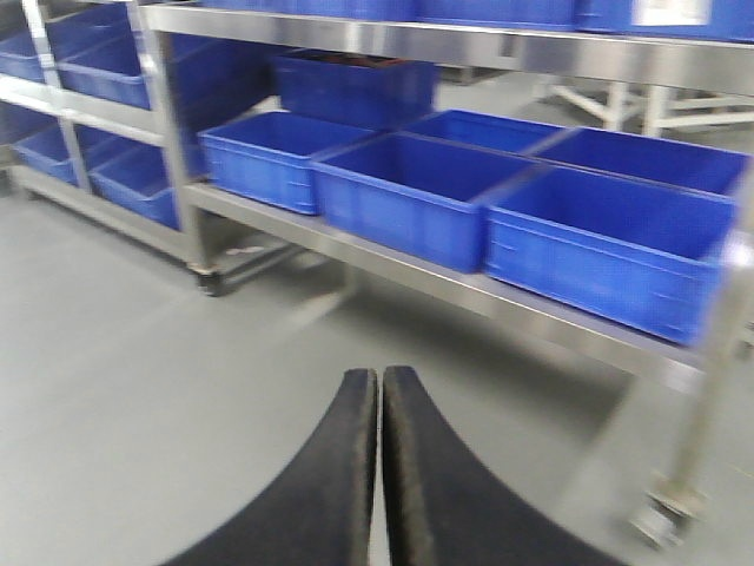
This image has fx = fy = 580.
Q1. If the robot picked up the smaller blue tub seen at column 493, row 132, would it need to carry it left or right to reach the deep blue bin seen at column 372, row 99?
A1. left

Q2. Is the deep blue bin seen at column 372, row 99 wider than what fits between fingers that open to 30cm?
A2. no

